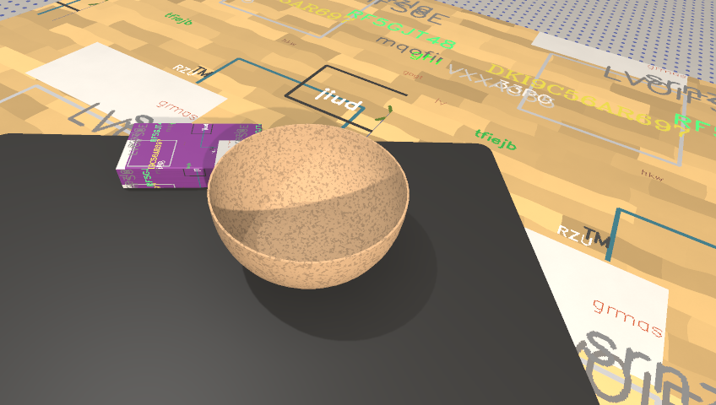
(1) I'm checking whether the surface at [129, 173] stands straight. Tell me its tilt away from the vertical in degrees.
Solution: 1
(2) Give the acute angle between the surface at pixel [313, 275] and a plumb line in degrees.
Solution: 6
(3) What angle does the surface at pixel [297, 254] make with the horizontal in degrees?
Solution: 0
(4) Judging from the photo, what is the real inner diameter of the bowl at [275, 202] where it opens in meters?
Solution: 0.108
